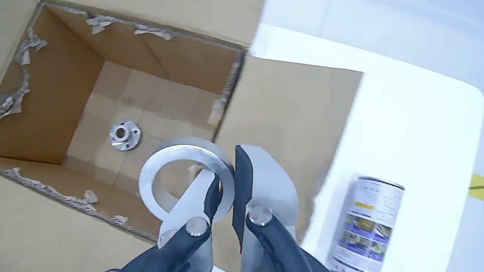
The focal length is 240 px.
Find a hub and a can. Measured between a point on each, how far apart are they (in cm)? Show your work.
Hub: pixel (124, 136), depth ≈ 42.1 cm
Can: pixel (366, 230), depth ≈ 33.3 cm
Gap in the image plane ≈ 41.0 cm
Depth gap = 42.1 - 33.3 = 8.8 cm
Distance = √(gap in the image plane² + depth gap²) = √(41.0² + 8.8²) = 41.9 cm
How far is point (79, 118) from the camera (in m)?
0.450
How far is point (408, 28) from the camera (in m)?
1.045
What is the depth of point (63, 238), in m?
0.252
